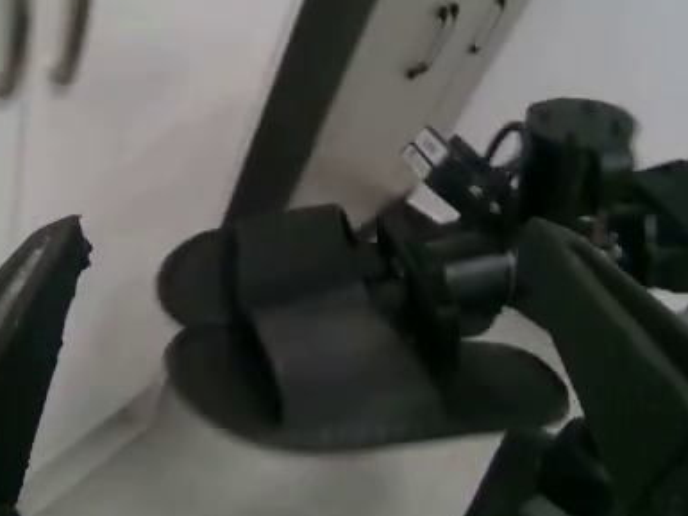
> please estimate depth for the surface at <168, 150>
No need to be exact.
It's about 49 cm away.
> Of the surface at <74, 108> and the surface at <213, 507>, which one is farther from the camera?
The more distant is the surface at <213, 507>.
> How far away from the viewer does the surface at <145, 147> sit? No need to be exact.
About 45 cm.
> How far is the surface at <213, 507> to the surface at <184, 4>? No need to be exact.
About 76 cm apart.
